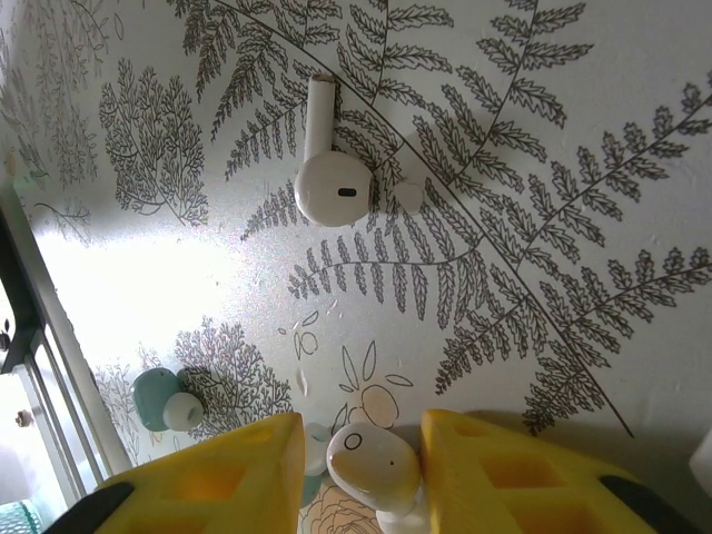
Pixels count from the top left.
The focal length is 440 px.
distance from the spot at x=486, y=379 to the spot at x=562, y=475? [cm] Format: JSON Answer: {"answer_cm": 2.3}
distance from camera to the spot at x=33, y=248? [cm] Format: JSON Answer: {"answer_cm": 23.0}
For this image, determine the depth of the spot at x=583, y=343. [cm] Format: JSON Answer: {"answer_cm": 7.3}
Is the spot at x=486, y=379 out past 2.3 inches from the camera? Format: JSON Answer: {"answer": true}
